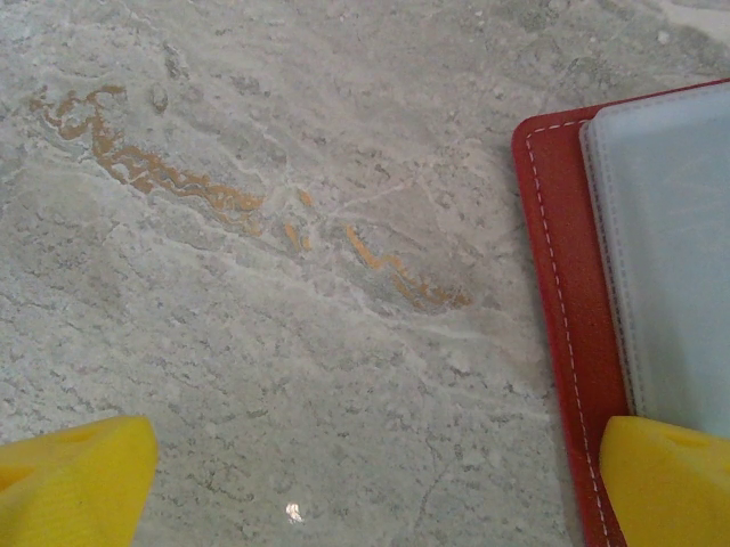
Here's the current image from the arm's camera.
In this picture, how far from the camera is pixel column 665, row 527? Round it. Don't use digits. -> Seven centimetres
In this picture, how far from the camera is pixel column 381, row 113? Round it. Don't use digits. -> Eleven centimetres
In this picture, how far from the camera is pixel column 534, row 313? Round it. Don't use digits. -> Ten centimetres
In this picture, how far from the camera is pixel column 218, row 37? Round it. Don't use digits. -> Eleven centimetres
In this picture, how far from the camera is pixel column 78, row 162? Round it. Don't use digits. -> Twelve centimetres
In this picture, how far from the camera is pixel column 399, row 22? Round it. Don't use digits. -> Eleven centimetres
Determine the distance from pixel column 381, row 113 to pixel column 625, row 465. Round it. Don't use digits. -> Nine centimetres
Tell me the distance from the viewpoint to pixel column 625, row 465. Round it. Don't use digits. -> Eight centimetres
